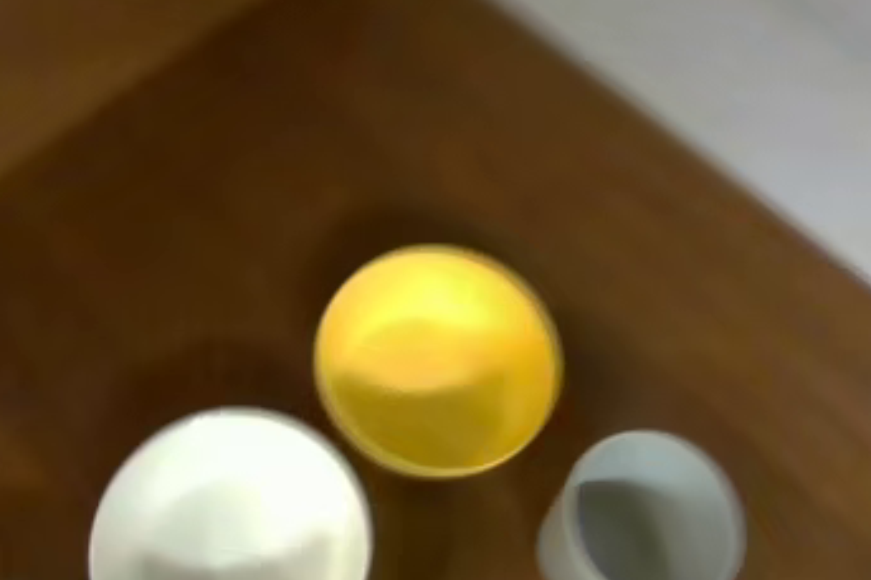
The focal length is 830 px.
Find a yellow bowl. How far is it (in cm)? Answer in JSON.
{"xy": [436, 338], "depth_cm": 45.0}
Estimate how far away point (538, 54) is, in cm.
55.7
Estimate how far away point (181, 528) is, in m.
0.40
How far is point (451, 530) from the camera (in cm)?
41.9
